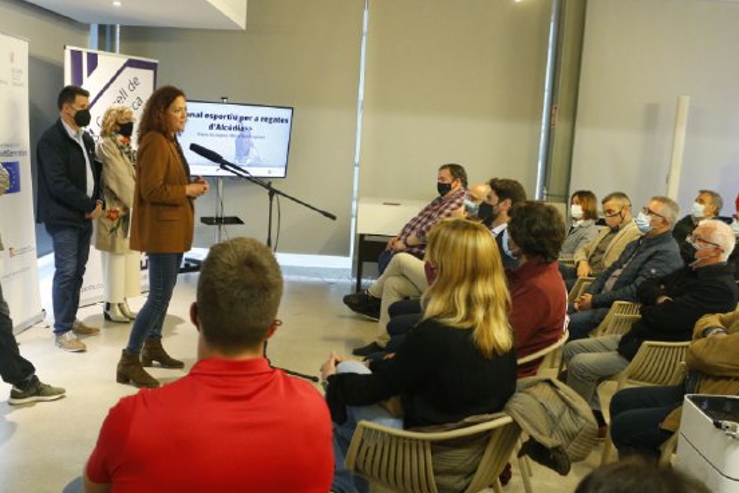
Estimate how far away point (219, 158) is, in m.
4.541
